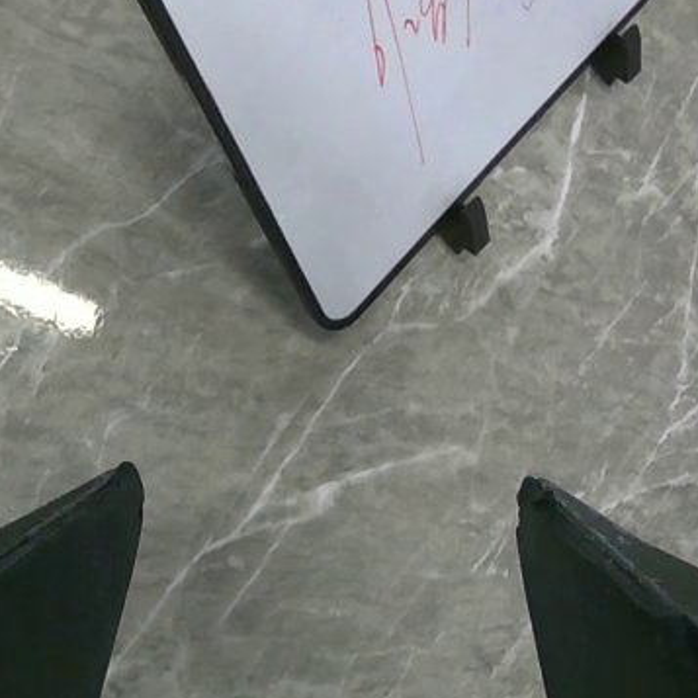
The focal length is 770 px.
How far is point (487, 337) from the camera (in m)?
0.429
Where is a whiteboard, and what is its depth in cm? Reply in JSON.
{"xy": [366, 65], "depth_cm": 30.4}
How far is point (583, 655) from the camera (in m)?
0.108
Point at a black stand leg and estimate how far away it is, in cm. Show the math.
Pixel: (618, 59)
Opposite edges: (600, 78), (640, 38)
Apparent size = √((640 - 600)² + (78 - 38)²) = 57 px
True size ≈ 3.1 cm
Depth = focal length × true size / apparent size = 770 × 3.1 / 57 = 41.9 cm
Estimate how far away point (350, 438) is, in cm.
39.9
